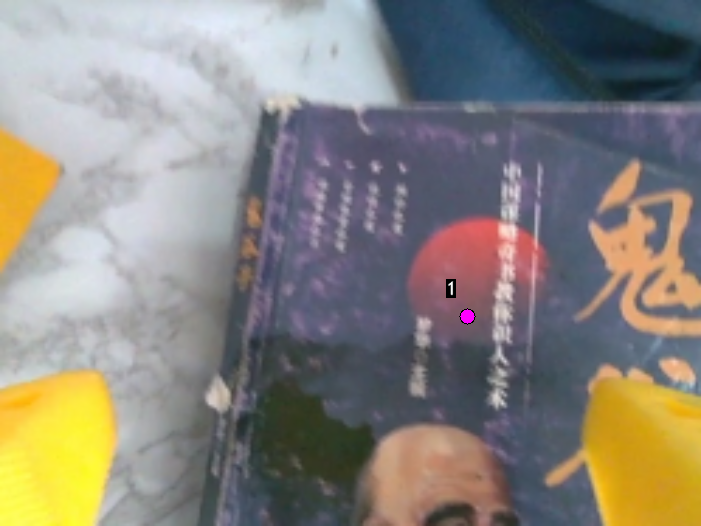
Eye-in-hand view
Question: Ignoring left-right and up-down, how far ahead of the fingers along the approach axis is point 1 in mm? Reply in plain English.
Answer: About 61 millimetres.

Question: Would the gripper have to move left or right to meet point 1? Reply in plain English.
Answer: The answer is right.

